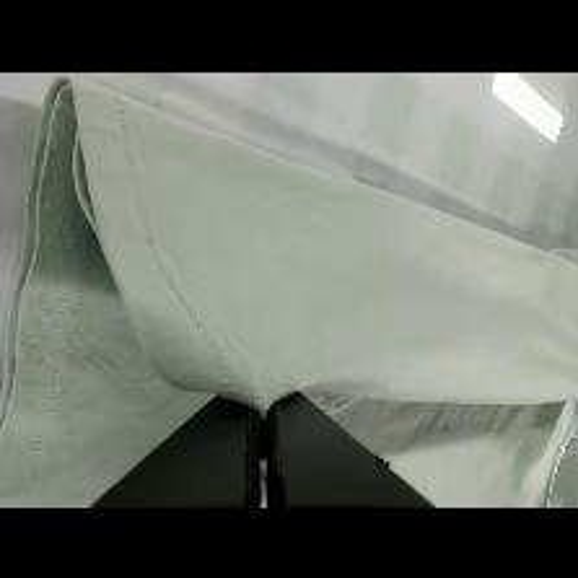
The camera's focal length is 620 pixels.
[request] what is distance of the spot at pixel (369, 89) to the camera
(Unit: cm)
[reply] 30.6 cm.
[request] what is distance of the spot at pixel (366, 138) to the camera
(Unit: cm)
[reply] 31.4 cm.
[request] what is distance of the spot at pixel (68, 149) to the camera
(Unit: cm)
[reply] 19.7 cm.
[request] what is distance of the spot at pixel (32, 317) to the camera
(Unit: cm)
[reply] 20.1 cm.
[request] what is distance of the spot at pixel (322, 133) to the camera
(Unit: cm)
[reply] 28.9 cm.
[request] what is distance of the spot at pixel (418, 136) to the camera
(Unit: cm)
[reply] 34.7 cm.
